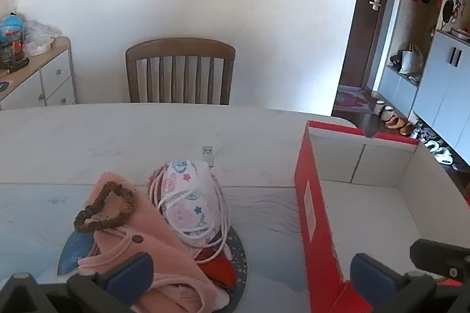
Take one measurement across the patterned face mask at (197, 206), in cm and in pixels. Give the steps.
Actual span ≈ 11.2 cm
Opposite edges: (166, 163), (225, 245)
Apparent span = √((225 − 166)² + (245 − 163)²) = 101 px
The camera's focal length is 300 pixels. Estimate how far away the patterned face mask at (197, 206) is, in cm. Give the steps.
Distance from the camera = focal length × actual span ÷ apparent span = 300 × 11.2 ÷ 101 = 33.3 cm
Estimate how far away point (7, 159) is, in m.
0.447
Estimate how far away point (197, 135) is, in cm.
56.8
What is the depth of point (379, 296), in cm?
10.4
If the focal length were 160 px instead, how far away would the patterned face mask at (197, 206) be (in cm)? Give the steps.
Distance from the camera = focal length × actual span ÷ apparent span = 160 × 11.2 ÷ 101 = 17.7 cm
